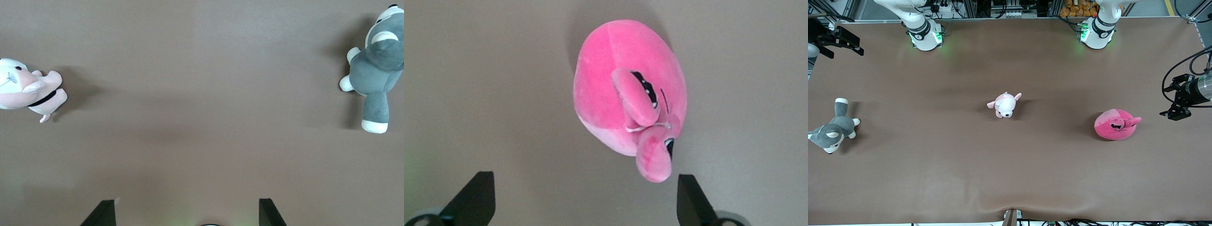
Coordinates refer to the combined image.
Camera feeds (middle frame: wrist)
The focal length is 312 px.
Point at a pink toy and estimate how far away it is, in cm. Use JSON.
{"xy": [627, 88], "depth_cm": 29.4}
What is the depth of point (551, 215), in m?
0.57
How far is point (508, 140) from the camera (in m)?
0.54
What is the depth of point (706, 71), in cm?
46.1
